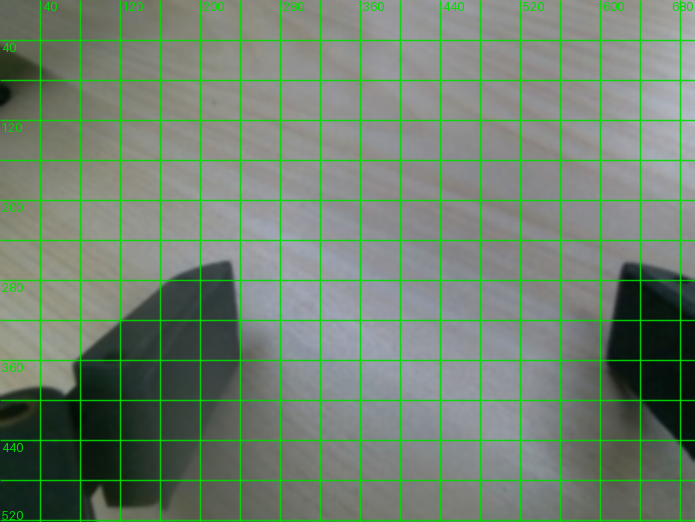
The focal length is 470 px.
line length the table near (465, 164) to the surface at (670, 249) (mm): 55
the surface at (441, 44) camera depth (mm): 151
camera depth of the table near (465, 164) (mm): 127
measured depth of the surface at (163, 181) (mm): 130
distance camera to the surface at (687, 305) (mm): 69
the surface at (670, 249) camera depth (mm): 111
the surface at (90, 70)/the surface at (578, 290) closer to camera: surface at (578, 290)
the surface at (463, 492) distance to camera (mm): 89
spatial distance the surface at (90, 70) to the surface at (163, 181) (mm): 55
